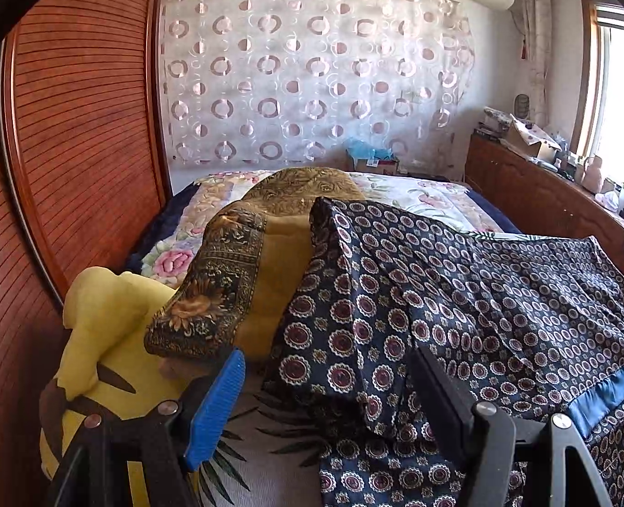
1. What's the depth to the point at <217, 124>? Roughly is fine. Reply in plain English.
The point at <217, 124> sits about 6 feet away.
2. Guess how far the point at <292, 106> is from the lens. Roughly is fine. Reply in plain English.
About 5 feet from the camera.
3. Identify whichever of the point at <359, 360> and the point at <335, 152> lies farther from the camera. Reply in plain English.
The point at <335, 152> is deeper.
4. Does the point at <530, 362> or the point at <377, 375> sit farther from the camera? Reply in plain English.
Probably the point at <530, 362>.
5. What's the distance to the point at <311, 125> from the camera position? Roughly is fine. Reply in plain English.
Maybe 6 feet.
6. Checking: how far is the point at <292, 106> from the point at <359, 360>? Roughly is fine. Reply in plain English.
I get 6 feet.
